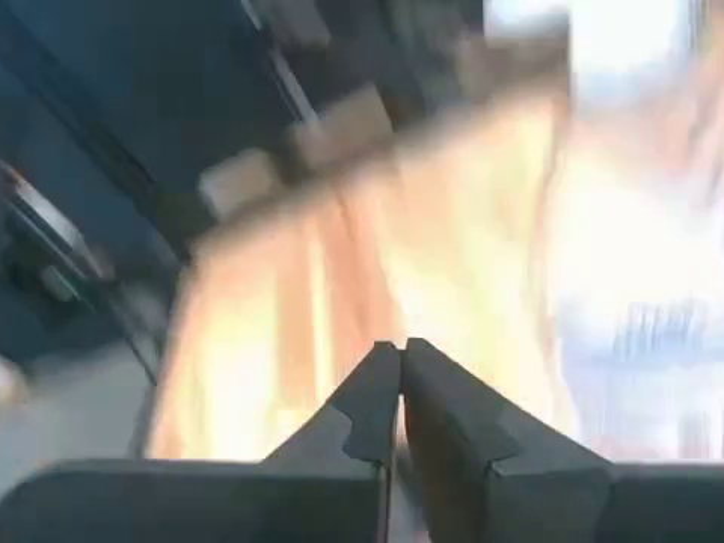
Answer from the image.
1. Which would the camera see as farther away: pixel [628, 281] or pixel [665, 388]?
pixel [628, 281]
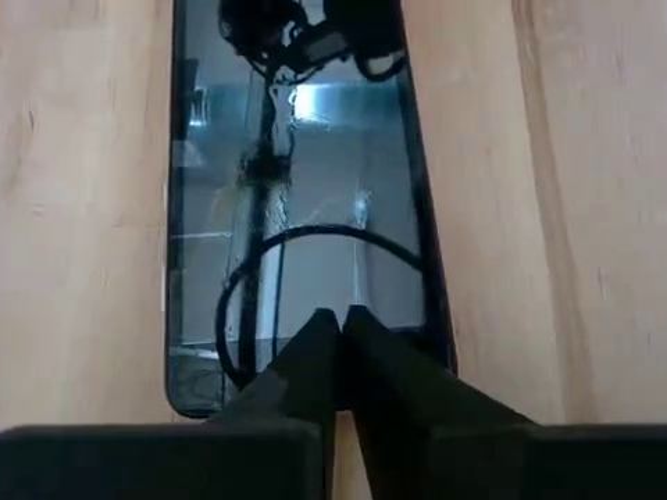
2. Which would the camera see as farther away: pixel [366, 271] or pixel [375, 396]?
pixel [366, 271]
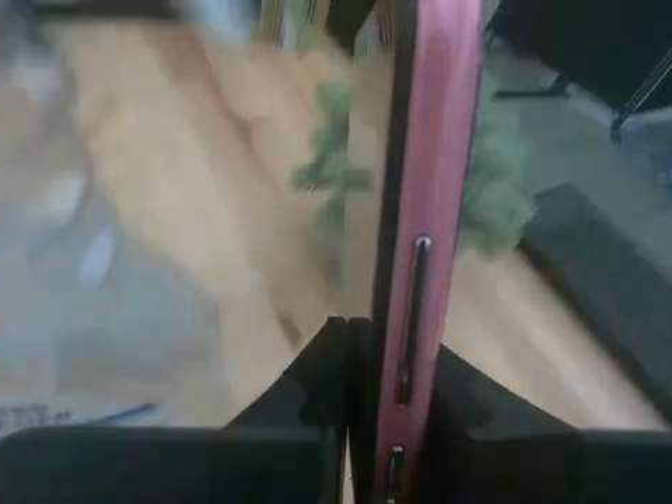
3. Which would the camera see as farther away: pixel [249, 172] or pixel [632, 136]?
pixel [632, 136]
